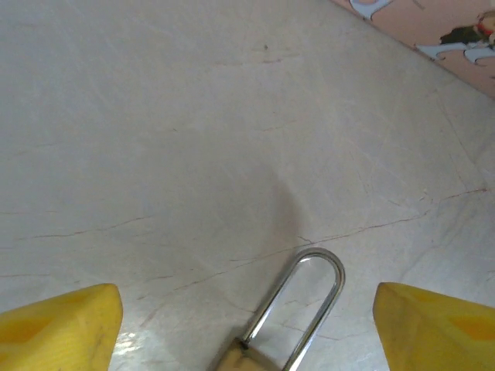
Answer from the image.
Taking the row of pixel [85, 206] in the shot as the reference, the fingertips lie below it.
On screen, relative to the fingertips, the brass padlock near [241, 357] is lower.
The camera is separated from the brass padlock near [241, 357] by 128 millimetres.
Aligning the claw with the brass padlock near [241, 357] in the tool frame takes 1 millimetre left and 49 millimetres down.
